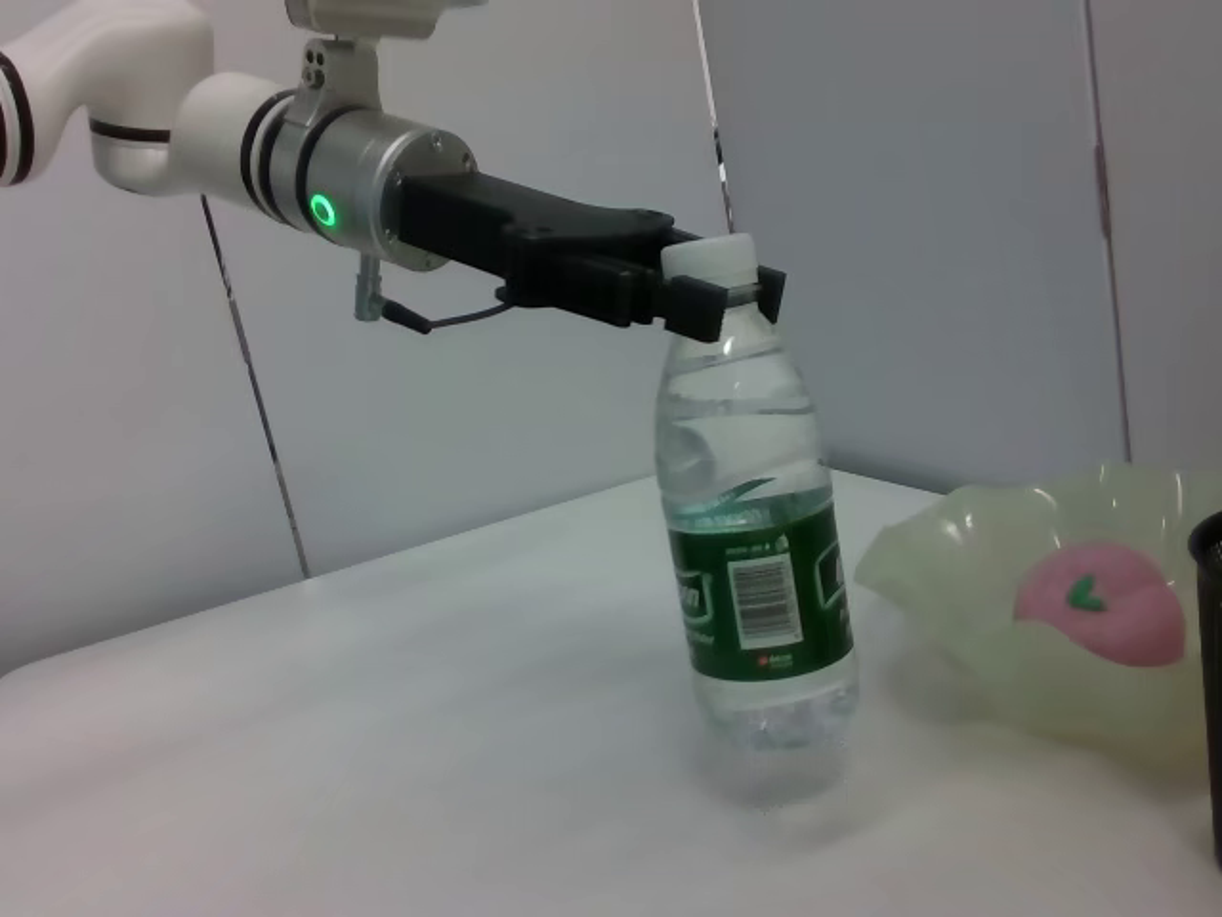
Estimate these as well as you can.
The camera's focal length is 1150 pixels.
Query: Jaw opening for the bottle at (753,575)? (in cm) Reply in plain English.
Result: The span of the bottle at (753,575) from edge to edge is 5.7 cm.
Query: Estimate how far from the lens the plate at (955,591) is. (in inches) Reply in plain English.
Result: Looking through the camera, the plate at (955,591) is about 21.0 in away.
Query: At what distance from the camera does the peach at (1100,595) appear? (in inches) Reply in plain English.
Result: Looking through the camera, the peach at (1100,595) is about 18.3 in away.
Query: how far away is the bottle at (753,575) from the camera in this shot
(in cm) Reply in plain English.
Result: From the lens, the bottle at (753,575) is about 39.8 cm away.
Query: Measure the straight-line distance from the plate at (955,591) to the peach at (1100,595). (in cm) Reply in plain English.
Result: In the real scene, the plate at (955,591) and the peach at (1100,595) are separated by 7.9 cm, point to point.
